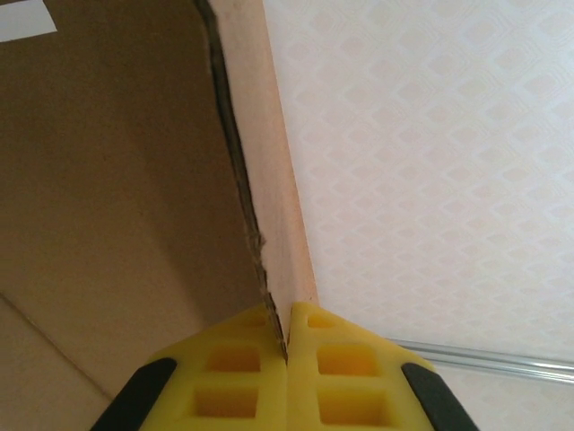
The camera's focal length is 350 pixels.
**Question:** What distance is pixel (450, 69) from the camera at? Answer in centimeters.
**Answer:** Approximately 42.1 cm.

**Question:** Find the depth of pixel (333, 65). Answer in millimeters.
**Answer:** Approximately 459 mm.

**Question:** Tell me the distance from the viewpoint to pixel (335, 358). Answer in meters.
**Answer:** Approximately 0.071 m.

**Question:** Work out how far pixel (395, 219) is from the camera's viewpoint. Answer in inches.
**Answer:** Approximately 23.6 in.

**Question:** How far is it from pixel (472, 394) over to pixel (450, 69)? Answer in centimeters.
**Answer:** Approximately 68.0 cm.

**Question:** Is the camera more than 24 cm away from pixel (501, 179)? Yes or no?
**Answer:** Yes.

